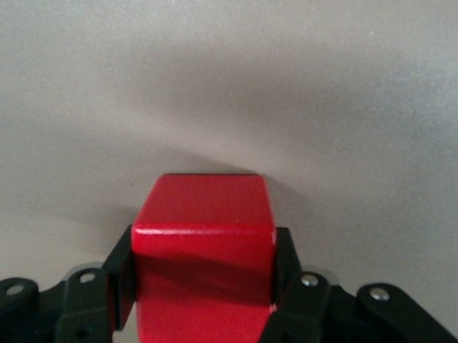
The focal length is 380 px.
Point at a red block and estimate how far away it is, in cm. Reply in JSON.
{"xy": [204, 232], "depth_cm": 12.7}
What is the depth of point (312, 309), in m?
0.098
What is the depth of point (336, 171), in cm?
17.1
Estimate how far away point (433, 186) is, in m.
0.173
